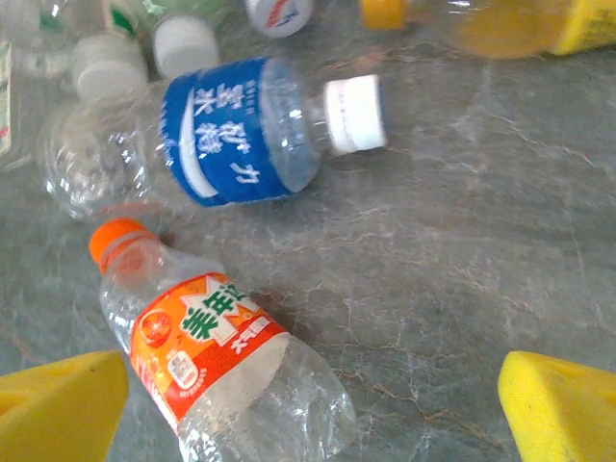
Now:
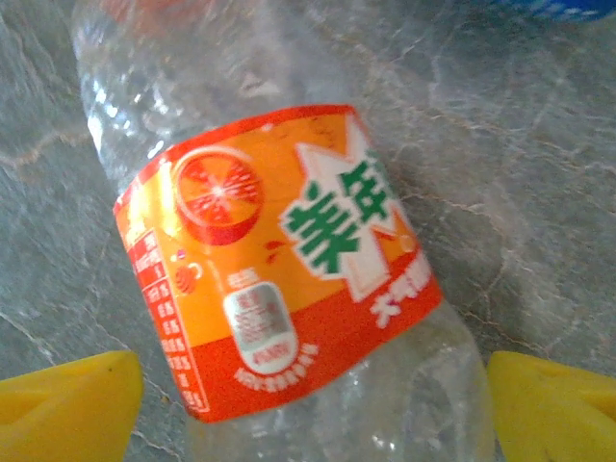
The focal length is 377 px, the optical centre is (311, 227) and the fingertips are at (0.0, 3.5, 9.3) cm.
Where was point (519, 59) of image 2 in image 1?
[302, 209]
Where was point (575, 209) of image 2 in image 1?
[366, 261]
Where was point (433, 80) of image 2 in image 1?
[271, 237]
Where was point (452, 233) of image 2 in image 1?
[315, 305]
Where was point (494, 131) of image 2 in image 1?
[309, 245]
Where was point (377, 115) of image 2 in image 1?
[254, 266]
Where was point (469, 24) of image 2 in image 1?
[275, 207]
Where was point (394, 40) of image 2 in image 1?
[246, 230]
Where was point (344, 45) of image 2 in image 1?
[226, 243]
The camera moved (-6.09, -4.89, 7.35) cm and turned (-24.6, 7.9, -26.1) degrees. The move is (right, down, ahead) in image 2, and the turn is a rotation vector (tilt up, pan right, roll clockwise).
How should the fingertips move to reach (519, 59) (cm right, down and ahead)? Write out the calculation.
Same point in image 1: (302, 209)
Lens distortion: small
With the camera's turn undone = (302, 209) rotated by (24.6, -7.9, 26.1) degrees = (297, 21)
Disparity in x = 297 - 519 = -222 px
Pixels from centre = 297 - 311 = -14 px
Depth = (focal length * move right - pixels from centre * move ahead) / disparity = (377 * (-6.09) - (-14) * 7.35) / (-222) = (-2295.93 - (-102.9)) / (-222) = -2193.03 / (-222) = 9.9 cm
Right of the camera = (x - centre x) * depth / focal length = (519 - 311) * 9.9 / 377 = 5.5 cm
Down from the camera = (y - centre y) * depth / focal length = (59 - 227) * 9.9 / 377 = -4.4 cm
From the fingertips = (right, down, depth) - fingertips = (5.5, -4.4, 9.9) - (0.0, 3.5, 9.3) = (5.5, -7.9, 0.6) cm
Between the fingers? no
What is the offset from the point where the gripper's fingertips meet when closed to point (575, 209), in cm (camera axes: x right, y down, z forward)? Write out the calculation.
Same point in image 1: (366, 261)
Lens distortion: small
With the camera's turn undone = (366, 261) rotated by (24.6, -7.9, 26.1) degrees = (332, 110)
Disparity in x = 332 - 575 = -243 px
Pixels from centre = 332 - 311 = 21 px
Depth = (focal length * move right - pixels from centre * move ahead) / disparity = (377 * (-6.09) - 21 * 7.35) / (-243) = (-2295.93 - 154.35) / (-243) = -2450.28 / (-243) = 10.1 cm
Right of the camera = (x - centre x) * depth / focal length = (575 - 311) * 10.1 / 377 = 7.1 cm
Down from the camera = (y - centre y) * depth / focal length = (209 - 227) * 10.1 / 377 = -0.5 cm
From the fingertips = (right, down, depth) - fingertips = (7.1, -0.5, 10.1) - (0.0, 3.5, 9.3) = (7.1, -4.0, 0.8) cm
Between the fingers? no
